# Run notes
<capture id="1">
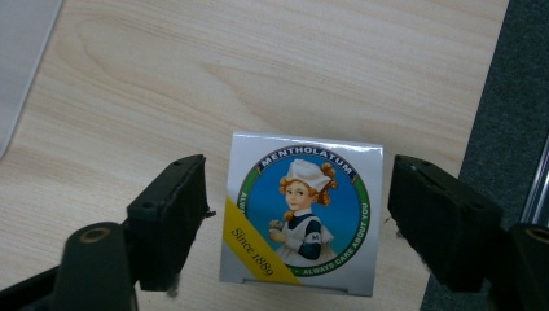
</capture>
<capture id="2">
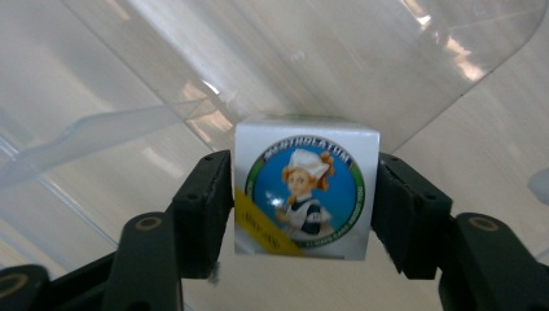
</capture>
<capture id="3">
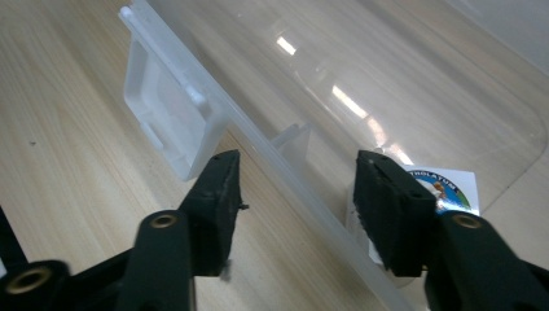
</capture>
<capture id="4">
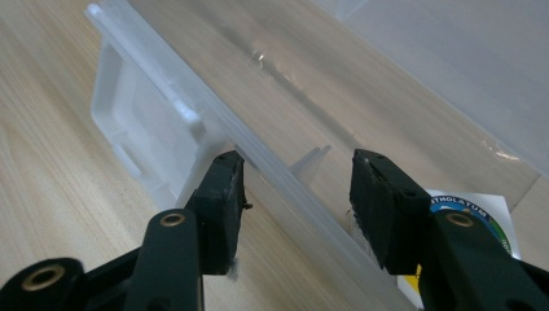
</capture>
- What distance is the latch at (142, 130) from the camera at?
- 0.120 m
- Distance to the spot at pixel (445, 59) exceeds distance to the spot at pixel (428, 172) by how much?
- 0.034 m
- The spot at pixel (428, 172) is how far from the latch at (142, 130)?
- 0.170 m
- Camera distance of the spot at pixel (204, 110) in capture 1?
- 0.148 m
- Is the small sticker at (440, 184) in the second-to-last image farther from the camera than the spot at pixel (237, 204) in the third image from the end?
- Yes
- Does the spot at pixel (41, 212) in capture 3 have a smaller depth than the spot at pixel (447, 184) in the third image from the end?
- No
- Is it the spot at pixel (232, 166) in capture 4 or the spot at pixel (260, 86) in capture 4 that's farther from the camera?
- The spot at pixel (260, 86) in capture 4
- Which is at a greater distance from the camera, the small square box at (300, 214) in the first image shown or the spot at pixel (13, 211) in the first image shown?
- The spot at pixel (13, 211) in the first image shown
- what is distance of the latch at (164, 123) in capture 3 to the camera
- 0.146 m
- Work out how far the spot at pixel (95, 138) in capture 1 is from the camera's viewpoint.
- 0.148 m
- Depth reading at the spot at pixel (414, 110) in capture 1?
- 0.148 m
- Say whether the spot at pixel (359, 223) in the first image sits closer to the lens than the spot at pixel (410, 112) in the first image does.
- Yes
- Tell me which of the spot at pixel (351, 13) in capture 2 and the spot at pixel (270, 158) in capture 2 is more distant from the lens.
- The spot at pixel (351, 13) in capture 2
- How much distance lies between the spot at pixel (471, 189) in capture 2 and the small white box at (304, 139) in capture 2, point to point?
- 0.135 m
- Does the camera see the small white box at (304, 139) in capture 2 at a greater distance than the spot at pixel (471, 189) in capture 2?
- No
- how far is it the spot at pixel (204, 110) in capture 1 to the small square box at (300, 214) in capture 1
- 0.090 m
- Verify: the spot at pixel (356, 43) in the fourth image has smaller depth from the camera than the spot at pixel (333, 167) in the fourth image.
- No
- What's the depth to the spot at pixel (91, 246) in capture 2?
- 0.178 m
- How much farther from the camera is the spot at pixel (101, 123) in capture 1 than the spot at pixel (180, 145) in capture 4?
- 0.060 m
